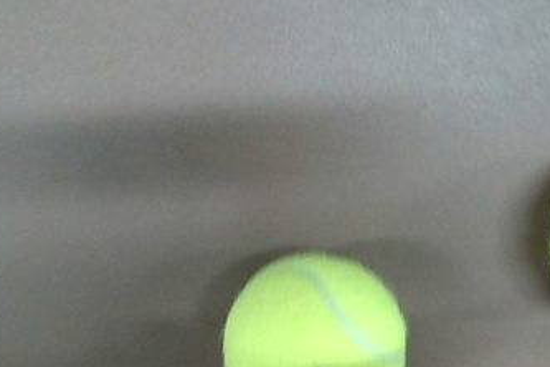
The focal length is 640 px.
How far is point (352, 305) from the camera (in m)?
0.218
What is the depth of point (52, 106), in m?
0.248
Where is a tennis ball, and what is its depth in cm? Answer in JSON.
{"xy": [314, 328], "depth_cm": 21.2}
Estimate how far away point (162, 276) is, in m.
0.264
